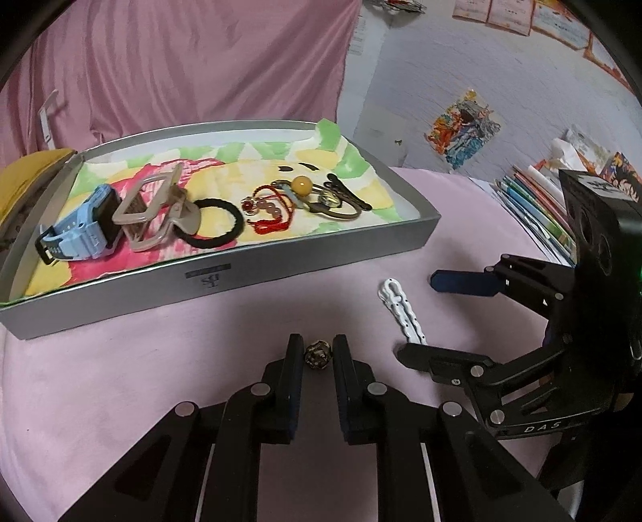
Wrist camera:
closer to camera: the spot at (126, 274) or the small knobbly brown bead at pixel (317, 354)? spot at (126, 274)
Where along the depth axis is the spot at (360, 435), counting from the camera (m)? A rough figure will do. Leave out the unit. 0.07
How far away does the spot at (380, 290) sit from the point where this was shot (m)? A rough figure will do. Leave out the unit. 0.17
Next: the spot at (206, 354) or the spot at (319, 79), which is closer to the camera? spot at (206, 354)
What's the distance to the spot at (129, 406) from the camera position (m)? A rough figure will do. Leave out the unit. 0.08
What distance is the spot at (509, 206) from the camera at (m)? A rough figure will do. Leave out the unit. 0.41
